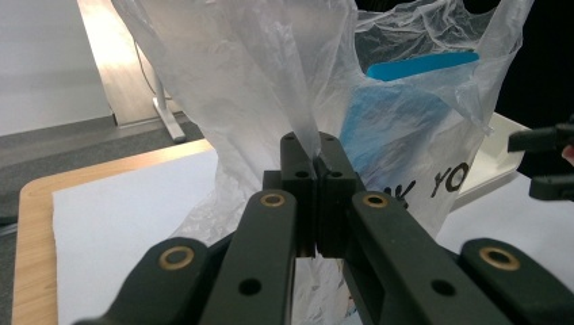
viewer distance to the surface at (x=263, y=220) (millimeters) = 70
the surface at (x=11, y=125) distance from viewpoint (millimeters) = 1355
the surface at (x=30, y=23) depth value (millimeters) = 1207
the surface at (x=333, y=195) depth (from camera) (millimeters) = 86
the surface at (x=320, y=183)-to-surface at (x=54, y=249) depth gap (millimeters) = 263
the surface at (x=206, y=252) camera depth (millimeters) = 61
